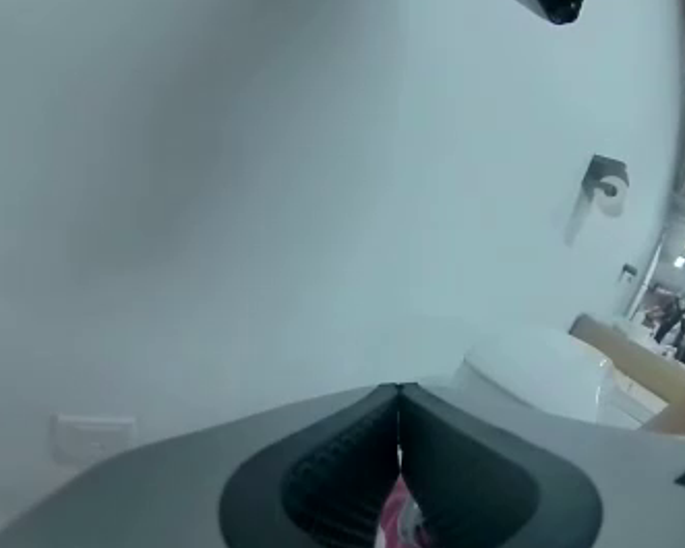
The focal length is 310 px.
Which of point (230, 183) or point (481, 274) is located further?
point (481, 274)

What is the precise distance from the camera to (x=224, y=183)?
0.27 m

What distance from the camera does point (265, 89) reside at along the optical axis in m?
0.25

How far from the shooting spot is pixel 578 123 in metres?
0.54

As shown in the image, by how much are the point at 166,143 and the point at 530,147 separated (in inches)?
22.33

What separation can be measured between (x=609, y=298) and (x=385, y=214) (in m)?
2.42

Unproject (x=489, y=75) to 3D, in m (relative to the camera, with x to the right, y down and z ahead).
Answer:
(0.203, -0.281, 0.354)

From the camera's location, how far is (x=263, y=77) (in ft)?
0.79

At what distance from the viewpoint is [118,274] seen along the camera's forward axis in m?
0.26

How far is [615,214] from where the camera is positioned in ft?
2.18

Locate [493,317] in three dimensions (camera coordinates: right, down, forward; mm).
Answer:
(357, 113, 697)

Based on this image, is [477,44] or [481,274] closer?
[477,44]

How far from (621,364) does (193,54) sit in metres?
1.76

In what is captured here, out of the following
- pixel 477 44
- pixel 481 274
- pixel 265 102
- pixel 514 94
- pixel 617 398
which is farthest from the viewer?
pixel 617 398

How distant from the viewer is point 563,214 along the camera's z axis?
2.256ft

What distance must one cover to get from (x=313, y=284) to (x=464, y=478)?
31.1 centimetres

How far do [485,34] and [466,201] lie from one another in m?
0.25

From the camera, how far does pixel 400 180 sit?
0.37 m

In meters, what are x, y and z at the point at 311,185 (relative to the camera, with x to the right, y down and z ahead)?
(-0.033, -0.091, 0.315)

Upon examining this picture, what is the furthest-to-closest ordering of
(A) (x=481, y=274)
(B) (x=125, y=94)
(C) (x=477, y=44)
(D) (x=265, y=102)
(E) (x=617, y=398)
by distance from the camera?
(E) (x=617, y=398) → (A) (x=481, y=274) → (C) (x=477, y=44) → (D) (x=265, y=102) → (B) (x=125, y=94)

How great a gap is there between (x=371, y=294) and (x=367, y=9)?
0.35 m

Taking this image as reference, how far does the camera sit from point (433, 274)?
1.602 ft

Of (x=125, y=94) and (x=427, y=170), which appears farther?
(x=427, y=170)
